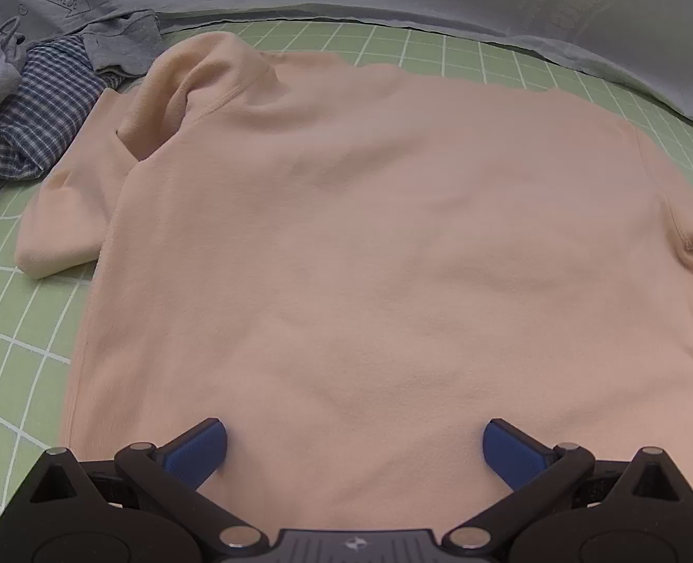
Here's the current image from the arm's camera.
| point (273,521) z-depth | 123 millimetres. |
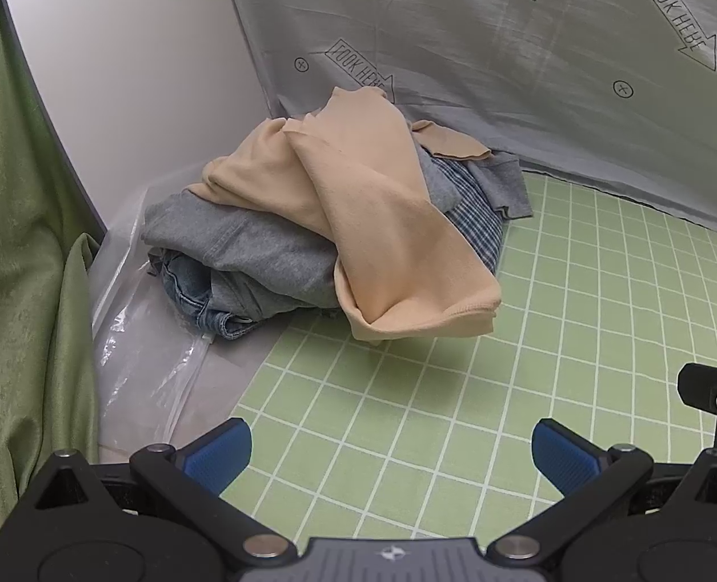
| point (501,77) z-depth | 534 millimetres. |
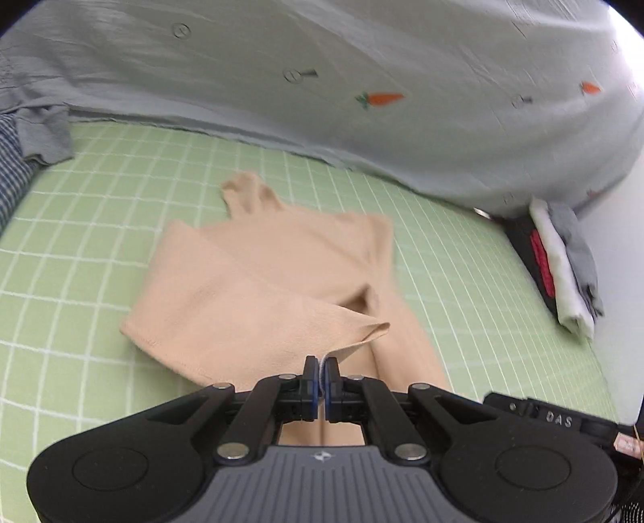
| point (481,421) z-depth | 73 millimetres. |
